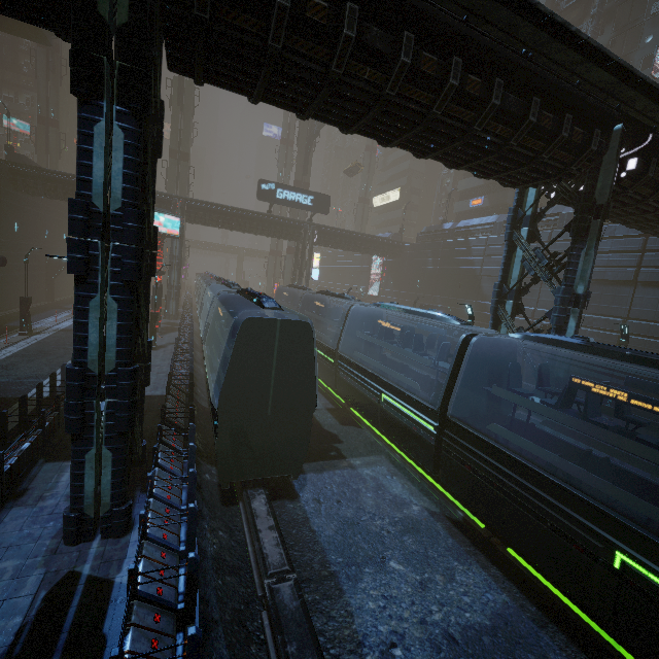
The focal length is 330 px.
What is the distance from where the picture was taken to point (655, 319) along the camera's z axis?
19.5 metres

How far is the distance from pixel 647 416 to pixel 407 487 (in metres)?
17.7

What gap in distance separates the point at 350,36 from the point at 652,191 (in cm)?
1223

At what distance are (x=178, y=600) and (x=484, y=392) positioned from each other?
9.39 metres

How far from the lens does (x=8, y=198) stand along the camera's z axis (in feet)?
89.3

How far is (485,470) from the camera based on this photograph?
888 centimetres

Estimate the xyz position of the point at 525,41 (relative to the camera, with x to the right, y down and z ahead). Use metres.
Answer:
(4.71, -6.91, 7.91)

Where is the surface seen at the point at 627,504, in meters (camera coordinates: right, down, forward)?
(5.63, 3.30, 6.22)

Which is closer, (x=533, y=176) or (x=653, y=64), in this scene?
(x=533, y=176)

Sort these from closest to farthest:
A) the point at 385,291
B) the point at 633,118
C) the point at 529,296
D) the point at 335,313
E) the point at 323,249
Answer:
1. the point at 633,118
2. the point at 335,313
3. the point at 529,296
4. the point at 385,291
5. the point at 323,249

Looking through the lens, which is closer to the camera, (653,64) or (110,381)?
(110,381)

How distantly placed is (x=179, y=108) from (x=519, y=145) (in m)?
43.1

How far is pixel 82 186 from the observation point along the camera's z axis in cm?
570

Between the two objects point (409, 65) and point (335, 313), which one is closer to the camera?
point (409, 65)

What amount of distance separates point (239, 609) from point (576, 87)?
15014 millimetres

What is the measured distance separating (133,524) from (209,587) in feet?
7.39

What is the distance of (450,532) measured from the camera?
32.5ft

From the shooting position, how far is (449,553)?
9109mm

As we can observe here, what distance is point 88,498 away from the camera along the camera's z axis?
658cm

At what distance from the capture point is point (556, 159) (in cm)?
1000

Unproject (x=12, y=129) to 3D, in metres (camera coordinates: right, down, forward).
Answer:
(-47.27, -29.90, 49.19)

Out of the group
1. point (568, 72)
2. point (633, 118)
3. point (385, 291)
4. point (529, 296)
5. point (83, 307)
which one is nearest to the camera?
point (83, 307)

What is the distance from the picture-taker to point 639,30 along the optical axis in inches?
1239
